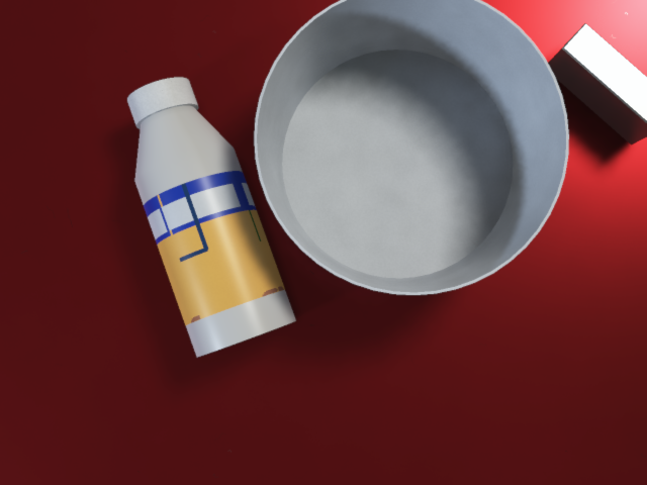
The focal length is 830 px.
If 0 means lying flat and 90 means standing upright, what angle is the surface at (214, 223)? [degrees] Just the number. 15
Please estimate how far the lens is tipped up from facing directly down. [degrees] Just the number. 4
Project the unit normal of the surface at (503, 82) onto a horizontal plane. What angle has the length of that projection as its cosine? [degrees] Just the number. 7
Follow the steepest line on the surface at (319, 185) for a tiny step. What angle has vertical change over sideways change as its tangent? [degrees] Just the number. 0
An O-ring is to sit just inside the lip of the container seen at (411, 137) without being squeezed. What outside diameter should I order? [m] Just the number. 0.128
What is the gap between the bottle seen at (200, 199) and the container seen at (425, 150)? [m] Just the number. 0.011
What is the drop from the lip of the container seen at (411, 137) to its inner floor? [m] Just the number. 0.064
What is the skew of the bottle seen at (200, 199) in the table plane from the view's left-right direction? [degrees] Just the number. 70
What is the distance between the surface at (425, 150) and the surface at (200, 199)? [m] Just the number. 0.116
